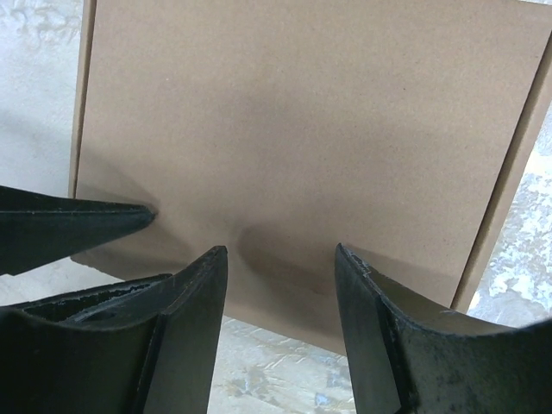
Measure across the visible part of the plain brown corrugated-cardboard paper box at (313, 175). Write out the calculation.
Physical span ≈ 20.7 cm
Endpoints: (73, 175), (520, 175)
Span in the image = 520 - 73 = 447 px
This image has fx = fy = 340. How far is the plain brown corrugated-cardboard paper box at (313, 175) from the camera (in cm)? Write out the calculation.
Depth = focal length · physical span / span in the image = 340 · 20.7 / 447 = 15.7 cm
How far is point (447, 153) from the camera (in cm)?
13.4
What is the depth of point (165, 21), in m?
0.151
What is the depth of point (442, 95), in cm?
13.1
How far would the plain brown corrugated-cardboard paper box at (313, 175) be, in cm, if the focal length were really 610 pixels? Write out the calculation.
Depth = focal length · physical span / span in the image = 610 · 20.7 / 447 = 28.2 cm
